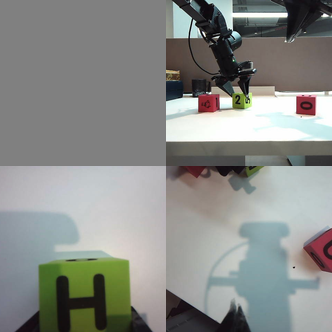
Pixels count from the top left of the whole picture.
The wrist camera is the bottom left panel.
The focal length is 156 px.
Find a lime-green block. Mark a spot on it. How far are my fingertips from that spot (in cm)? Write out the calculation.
Where the fingertips would meet: pixel (88, 312), depth ≈ 9.5 cm
Lime-green block: pixel (84, 294), depth ≈ 8.0 cm
Ahead = object depth - fingertip depth = 8.0 - 9.5 = -1.5 cm
Right of the fingertips ≈ 0.0 cm
Down from the fingertips ≈ -1.5 cm
Distance = √(ahead² + right² + down²) = √((-1.5)² + 0.0² + (-1.5)²) = 2.1 cm
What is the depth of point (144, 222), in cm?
14.2
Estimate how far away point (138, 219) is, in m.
0.14
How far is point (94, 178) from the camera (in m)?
0.14
